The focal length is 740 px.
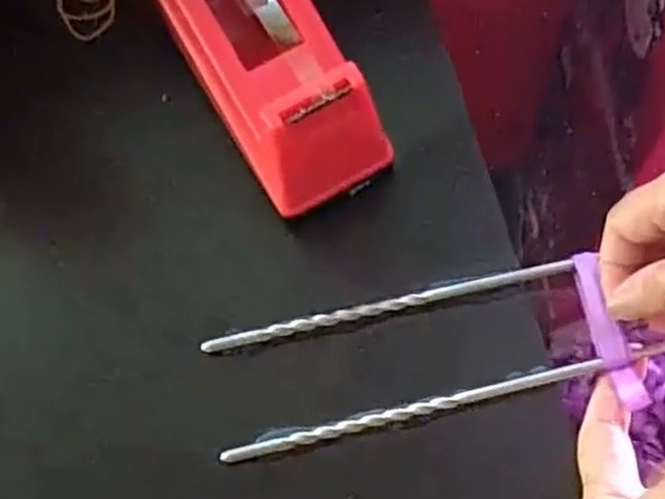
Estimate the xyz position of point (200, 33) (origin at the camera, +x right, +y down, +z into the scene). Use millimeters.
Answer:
(-57, -93, 333)

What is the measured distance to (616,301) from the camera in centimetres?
29.8

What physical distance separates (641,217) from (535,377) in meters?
0.08

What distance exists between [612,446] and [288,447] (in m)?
0.13

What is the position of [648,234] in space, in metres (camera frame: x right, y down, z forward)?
(0.126, -0.006, 0.290)

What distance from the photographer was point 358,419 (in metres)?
0.31

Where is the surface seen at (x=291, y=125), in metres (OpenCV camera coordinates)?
(-0.016, -0.049, 0.302)

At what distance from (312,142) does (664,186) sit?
0.14m

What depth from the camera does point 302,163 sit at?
320 mm

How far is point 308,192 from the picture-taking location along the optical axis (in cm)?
33.5

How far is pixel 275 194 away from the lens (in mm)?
340

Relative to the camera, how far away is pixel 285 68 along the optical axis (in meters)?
0.31

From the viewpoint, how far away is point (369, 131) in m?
0.32

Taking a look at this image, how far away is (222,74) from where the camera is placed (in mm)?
333

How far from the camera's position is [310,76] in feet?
1.00
